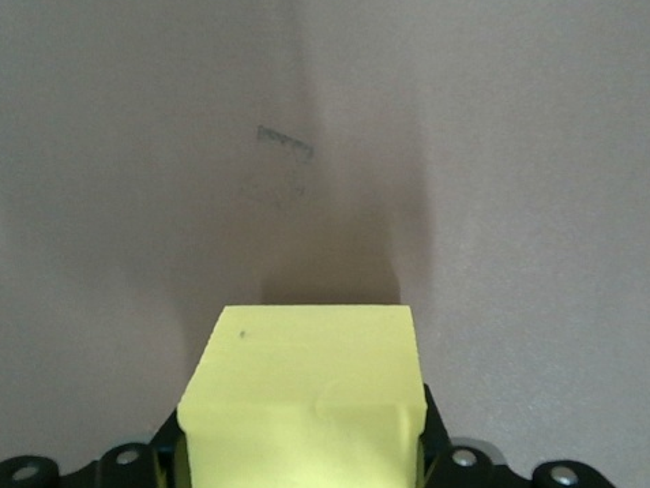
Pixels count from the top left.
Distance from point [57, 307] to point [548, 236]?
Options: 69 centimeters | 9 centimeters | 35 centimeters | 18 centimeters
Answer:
18 centimeters
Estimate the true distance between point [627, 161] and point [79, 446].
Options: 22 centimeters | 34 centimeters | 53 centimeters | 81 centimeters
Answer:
22 centimeters
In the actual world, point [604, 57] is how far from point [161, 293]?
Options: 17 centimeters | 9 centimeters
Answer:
17 centimeters
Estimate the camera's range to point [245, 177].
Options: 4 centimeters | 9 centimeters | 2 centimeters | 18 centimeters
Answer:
18 centimeters
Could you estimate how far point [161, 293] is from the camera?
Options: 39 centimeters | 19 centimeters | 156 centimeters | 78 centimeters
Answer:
19 centimeters
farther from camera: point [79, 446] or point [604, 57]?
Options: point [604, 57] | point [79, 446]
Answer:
point [79, 446]
